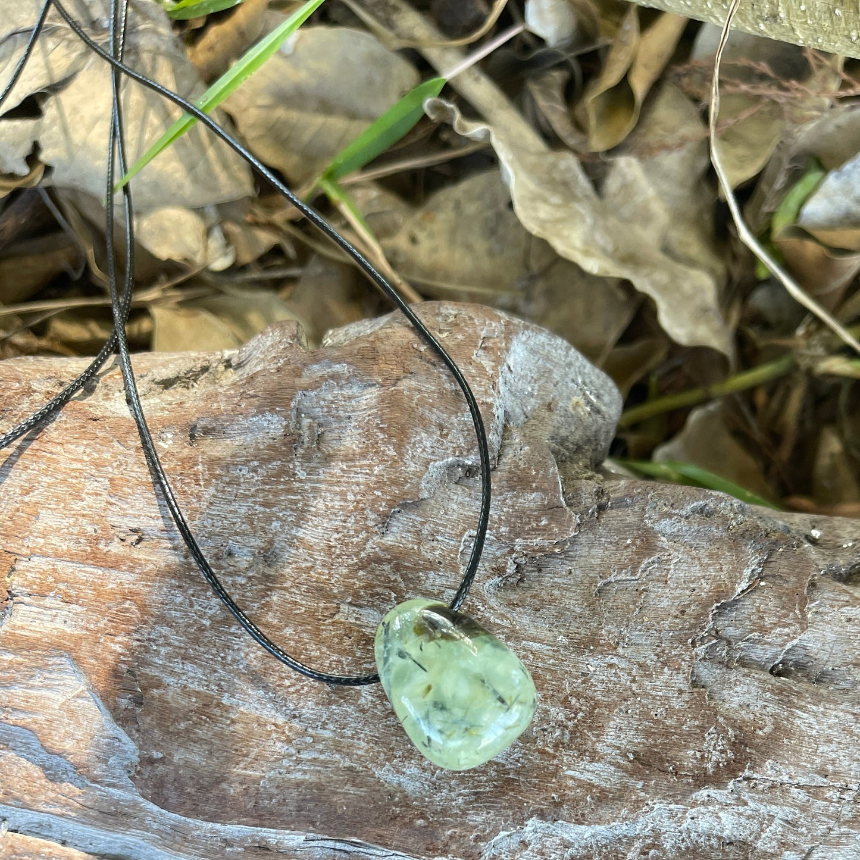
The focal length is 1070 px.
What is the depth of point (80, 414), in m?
0.142
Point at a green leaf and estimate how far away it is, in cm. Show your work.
Location: (695, 478)
Opposite edges: (618, 459), (778, 506)
Span in pixels = sqrt((778 - 618)^2 + (506 - 459)^2) = 167 px
Actual span ≈ 2.7 cm
Depth = focal length * actual span / span in pixels = 1070 * 2.7 / 167 = 17.3 cm
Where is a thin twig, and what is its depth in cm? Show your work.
Location: (709, 390)
Opposite edges: (618, 421), (794, 363)
Span in pixels = sqrt((794 - 618)^2 + (421 - 363)^2) = 185 px
Actual span ≈ 3.2 cm
Depth = focal length * actual span / span in pixels = 1070 * 3.2 / 185 = 18.5 cm
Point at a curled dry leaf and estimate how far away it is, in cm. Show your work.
Location: (615, 224)
Opposite edges: (432, 100), (731, 338)
Span in pixels = sqrt((731 - 432)^2 + (338 - 100)^2) = 382 px
Actual span ≈ 6.1 cm
Depth = focal length * actual span / span in pixels = 1070 * 6.1 / 382 = 17.1 cm
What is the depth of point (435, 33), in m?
0.172
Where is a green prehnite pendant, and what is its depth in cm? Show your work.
Location: (452, 684)
Opposite edges: (391, 610), (504, 747)
Span in pixels = sqrt((504 - 391)^2 + (747 - 610)^2) = 178 px
Actual span ≈ 2.1 cm
Depth = focal length * actual span / span in pixels = 1070 * 2.1 / 178 = 12.6 cm
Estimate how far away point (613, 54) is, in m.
0.168
